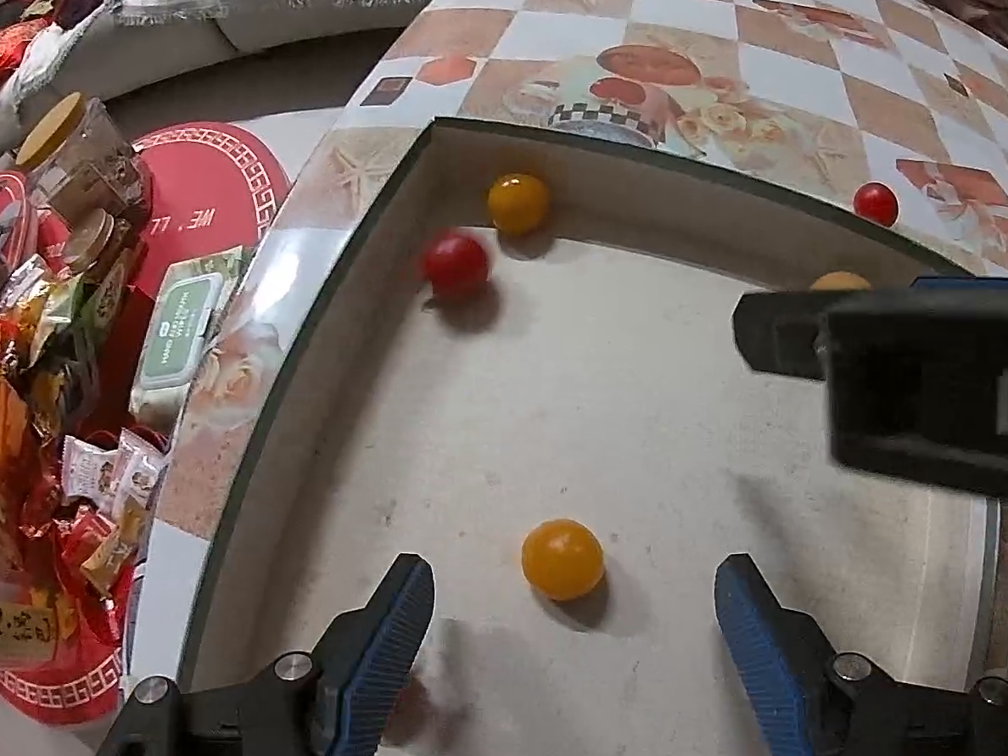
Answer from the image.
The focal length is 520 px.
[request] Check whether the width of the red tomato at pixel column 452, row 261 is under 2 inches. (Y/N)
[reply] Y
[request] What's nearer the camera in this picture, the yellow cherry tomato at pixel column 561, row 557 or the red tomato at pixel column 452, row 261?
[reply] yellow cherry tomato
[request] How much jaw opening does the yellow cherry tomato at pixel column 561, row 557 require, in inches? Number only.
[reply] 0.8
